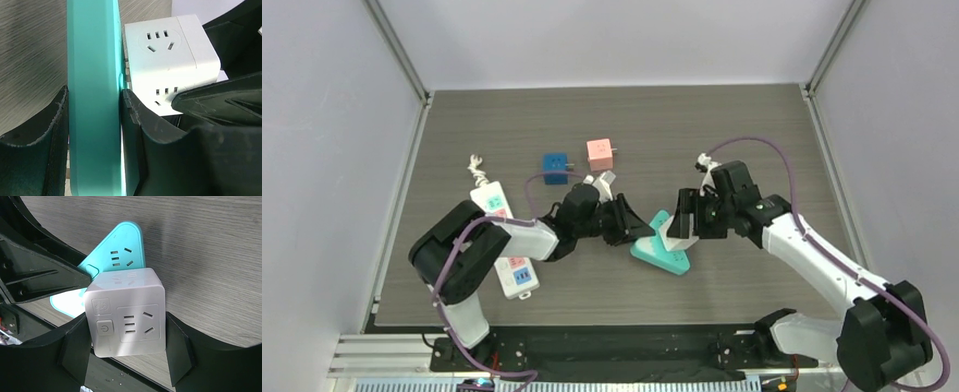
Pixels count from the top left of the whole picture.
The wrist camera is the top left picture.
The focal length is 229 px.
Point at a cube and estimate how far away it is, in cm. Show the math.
Pixel: (172, 57)
Opposite edges: (129, 72), (219, 59)
Size in pixels = √((219 − 129)² + (72 − 59)²) = 91 px
Real size ≈ 5.9 cm
Depth = focal length × real size / size in pixels = 229 × 5.9 / 91 = 14.8 cm
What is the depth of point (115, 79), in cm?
13.3
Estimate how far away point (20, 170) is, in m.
0.05
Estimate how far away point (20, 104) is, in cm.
18.0
